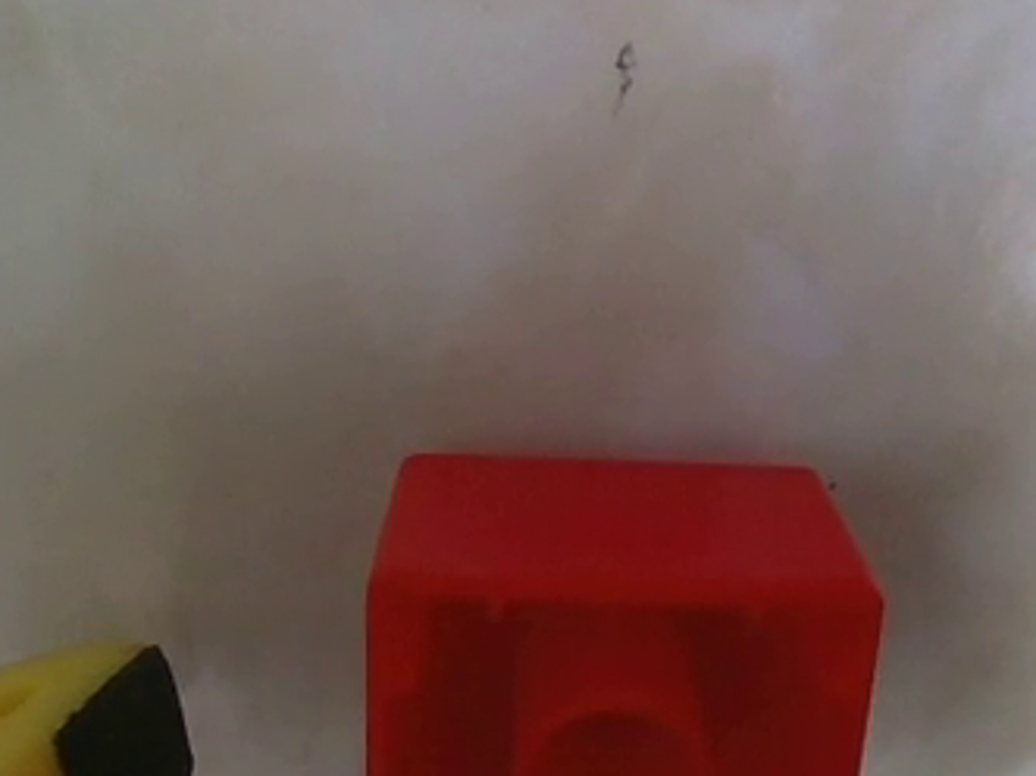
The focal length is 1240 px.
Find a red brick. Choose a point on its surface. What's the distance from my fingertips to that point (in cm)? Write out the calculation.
Where the fingertips would meet: at (612, 713), depth ≈ 9.4 cm
Red brick: at (618, 724), depth ≈ 8.0 cm
Forward = object depth − fingertip depth = 8.0 − 9.4 = -1.4 cm
Right of the fingertips ≈ 0.0 cm
Down from the fingertips ≈ -0.4 cm
Straight-line distance = √(forward² + right² + down²) = √((-1.4)² + 0.0² + (-0.4)²) = 1.5 cm
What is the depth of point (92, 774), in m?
0.079
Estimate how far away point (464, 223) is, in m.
0.093
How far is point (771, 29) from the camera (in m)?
0.090
